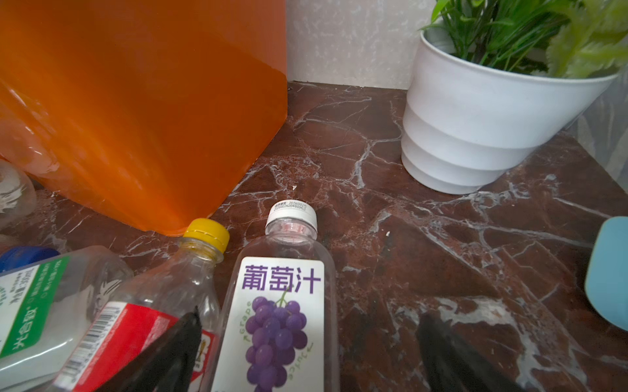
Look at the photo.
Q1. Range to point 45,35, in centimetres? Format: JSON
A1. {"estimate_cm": 9.0}

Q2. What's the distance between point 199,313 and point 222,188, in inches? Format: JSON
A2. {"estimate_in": 4.7}

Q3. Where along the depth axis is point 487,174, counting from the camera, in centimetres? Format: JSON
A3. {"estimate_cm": 19.4}

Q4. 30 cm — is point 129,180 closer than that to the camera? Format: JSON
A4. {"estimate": true}

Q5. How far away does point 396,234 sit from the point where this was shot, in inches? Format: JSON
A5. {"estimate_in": 7.8}

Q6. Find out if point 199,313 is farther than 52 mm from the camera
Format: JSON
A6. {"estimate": true}

